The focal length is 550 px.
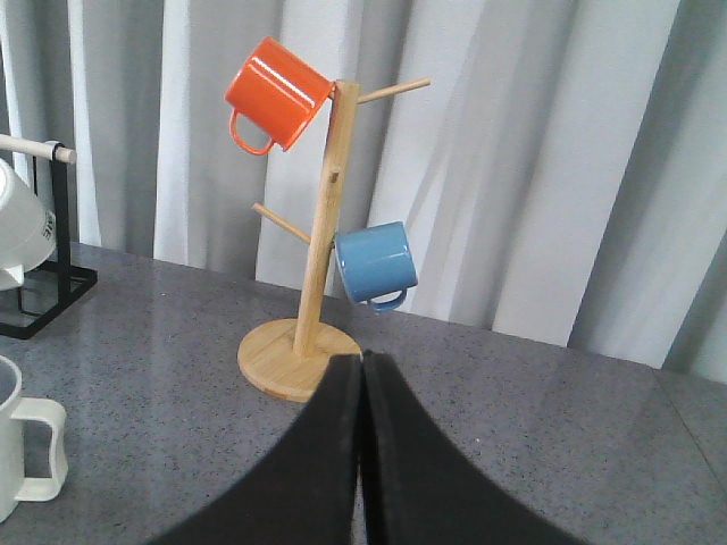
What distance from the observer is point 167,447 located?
0.450 metres

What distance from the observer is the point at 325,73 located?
610mm

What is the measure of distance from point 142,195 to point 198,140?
123mm

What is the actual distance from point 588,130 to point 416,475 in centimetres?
58.2

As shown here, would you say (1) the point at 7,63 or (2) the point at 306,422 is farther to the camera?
(1) the point at 7,63

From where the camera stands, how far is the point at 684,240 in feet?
2.003

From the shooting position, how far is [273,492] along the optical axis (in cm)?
6.7

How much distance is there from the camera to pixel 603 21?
0.545m

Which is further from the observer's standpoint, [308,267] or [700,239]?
[700,239]

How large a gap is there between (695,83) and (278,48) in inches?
16.31

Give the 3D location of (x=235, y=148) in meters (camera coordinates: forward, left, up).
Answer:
(0.681, 0.162, 0.138)

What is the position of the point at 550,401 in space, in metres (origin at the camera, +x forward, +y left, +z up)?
(0.593, -0.193, -0.149)

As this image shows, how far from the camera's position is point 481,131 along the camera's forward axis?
1.984 feet

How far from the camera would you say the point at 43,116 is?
27.39 inches

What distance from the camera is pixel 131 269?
687 mm

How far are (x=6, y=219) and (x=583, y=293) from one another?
0.594m

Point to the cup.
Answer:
(25, 444)

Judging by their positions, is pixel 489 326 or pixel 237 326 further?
pixel 489 326
